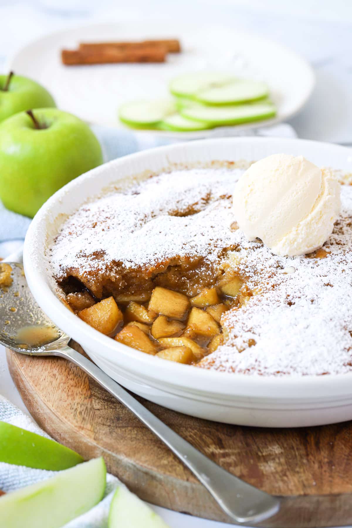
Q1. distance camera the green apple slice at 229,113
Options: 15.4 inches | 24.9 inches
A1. 24.9 inches

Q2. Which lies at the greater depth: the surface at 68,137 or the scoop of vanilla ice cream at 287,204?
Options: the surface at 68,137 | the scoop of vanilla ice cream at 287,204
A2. the surface at 68,137

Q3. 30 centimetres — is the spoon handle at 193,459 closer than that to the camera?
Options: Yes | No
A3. No

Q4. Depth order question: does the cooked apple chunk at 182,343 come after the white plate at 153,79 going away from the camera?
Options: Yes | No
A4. No

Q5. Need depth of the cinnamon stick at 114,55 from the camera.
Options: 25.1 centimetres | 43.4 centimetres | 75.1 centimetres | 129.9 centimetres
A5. 75.1 centimetres

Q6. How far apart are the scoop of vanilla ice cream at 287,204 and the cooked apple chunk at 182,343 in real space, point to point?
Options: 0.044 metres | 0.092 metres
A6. 0.092 metres

